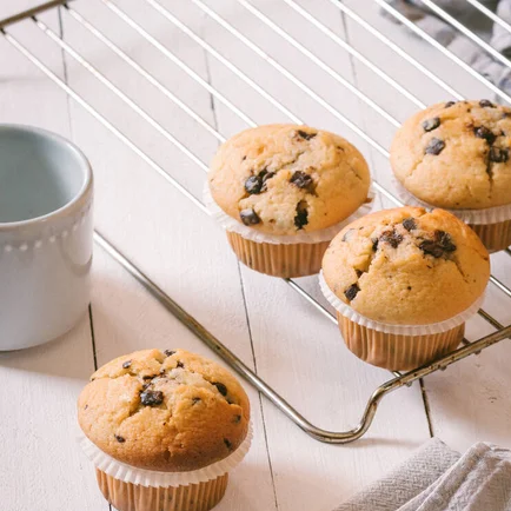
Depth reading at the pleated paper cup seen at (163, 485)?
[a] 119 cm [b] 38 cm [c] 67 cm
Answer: [c] 67 cm
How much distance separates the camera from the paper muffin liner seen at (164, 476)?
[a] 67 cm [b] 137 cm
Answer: [a] 67 cm
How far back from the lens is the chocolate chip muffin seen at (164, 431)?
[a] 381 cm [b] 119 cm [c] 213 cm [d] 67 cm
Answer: [d] 67 cm
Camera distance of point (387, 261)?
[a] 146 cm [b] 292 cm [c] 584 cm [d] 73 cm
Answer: [d] 73 cm
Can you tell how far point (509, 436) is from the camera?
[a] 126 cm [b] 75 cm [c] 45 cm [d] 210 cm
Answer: [b] 75 cm
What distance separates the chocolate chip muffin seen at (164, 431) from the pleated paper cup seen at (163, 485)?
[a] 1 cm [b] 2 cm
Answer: [b] 2 cm
